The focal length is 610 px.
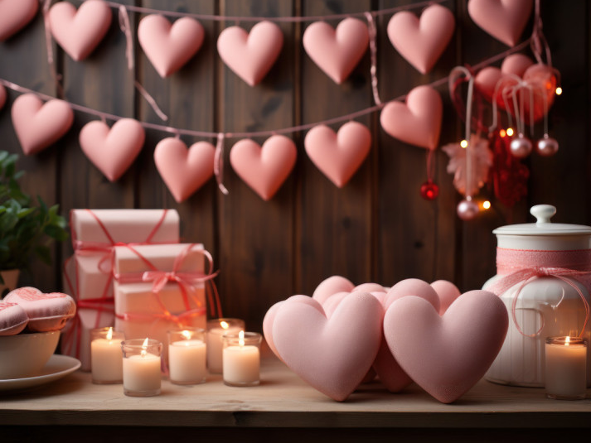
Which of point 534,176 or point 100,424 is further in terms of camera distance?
point 534,176

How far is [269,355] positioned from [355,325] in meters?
0.47

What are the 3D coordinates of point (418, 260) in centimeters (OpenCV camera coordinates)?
(30, 10, 150)

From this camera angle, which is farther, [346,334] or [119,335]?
[119,335]

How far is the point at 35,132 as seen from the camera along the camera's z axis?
4.71 feet

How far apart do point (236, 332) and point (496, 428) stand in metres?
0.54

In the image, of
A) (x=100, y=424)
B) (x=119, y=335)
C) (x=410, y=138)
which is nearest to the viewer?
(x=100, y=424)

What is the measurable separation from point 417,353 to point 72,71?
3.52ft

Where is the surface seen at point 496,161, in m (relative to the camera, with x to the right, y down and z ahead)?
(0.48, -0.14, 1.46)

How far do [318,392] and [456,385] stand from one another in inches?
9.9

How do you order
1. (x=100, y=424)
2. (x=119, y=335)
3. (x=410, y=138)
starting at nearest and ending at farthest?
(x=100, y=424) < (x=119, y=335) < (x=410, y=138)

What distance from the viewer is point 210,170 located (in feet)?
4.81

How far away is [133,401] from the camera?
3.49 ft

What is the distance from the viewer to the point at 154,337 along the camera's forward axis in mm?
1269

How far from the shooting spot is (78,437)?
105 centimetres

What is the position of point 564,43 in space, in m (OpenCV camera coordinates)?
(0.64, -0.43, 1.47)

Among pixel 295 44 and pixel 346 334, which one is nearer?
pixel 346 334

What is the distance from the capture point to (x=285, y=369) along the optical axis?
1.30m

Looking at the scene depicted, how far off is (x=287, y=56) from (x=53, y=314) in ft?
2.69

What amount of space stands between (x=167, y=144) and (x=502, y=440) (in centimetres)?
94

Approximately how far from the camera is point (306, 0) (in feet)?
4.94

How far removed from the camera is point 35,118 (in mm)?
1438

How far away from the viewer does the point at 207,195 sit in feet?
4.97
